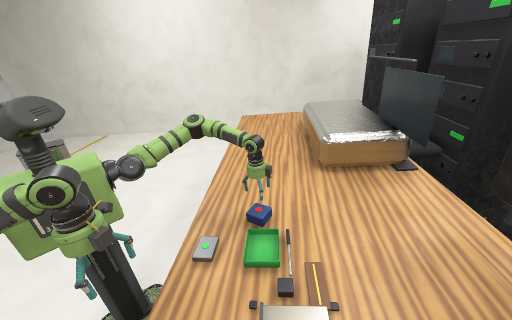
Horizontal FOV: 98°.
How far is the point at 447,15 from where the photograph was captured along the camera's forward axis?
1.794m

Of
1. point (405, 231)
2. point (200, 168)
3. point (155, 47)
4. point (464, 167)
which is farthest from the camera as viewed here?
point (155, 47)

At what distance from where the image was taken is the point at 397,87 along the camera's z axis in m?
1.264

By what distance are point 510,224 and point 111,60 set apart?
588.2 cm

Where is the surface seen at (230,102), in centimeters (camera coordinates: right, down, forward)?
(-53.0, -119.5, 464.6)

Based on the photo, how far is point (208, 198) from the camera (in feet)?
3.960

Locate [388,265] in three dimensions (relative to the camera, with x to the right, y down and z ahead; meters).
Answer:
(0.451, 0.359, 0.761)

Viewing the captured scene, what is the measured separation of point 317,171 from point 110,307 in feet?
4.209

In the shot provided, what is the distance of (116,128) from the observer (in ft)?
16.742

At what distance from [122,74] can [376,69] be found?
15.718ft

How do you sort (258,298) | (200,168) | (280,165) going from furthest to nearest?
(200,168), (280,165), (258,298)

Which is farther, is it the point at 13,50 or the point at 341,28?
the point at 13,50

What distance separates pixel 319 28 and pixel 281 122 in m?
2.678

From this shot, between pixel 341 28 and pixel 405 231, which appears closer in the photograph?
pixel 405 231

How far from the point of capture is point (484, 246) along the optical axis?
0.794 m

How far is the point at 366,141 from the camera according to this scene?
1.261 meters

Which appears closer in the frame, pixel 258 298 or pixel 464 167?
pixel 258 298

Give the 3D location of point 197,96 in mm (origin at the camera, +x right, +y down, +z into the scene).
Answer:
(-1215, -1318, 4640)

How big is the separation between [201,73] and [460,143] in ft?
13.489

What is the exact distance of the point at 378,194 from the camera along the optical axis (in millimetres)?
1109

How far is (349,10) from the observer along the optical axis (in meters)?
3.796

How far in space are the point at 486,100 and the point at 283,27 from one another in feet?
10.905

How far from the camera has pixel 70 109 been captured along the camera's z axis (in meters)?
4.976
